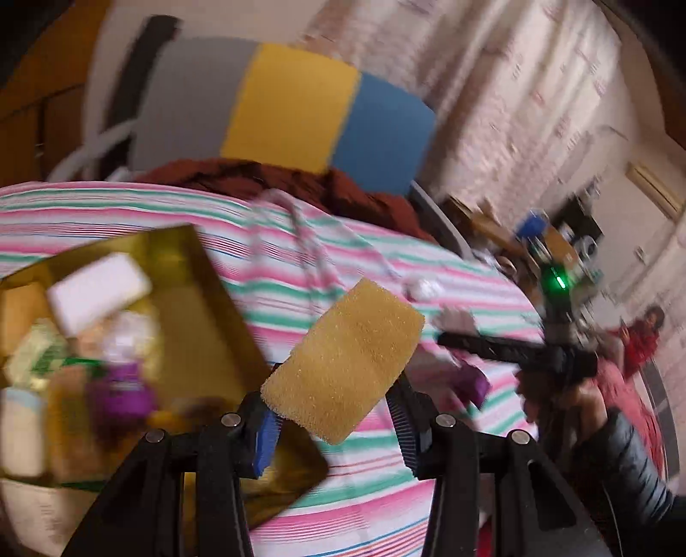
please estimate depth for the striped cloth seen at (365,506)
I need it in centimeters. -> That's 17 cm.
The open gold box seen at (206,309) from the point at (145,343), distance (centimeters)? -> It comes to 8 cm.
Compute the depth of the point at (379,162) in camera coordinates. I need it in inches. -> About 36 in from the camera.
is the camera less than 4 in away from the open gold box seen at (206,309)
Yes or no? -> No
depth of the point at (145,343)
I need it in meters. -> The depth is 0.18 m.
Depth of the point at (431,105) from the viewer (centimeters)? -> 88 cm, roughly.
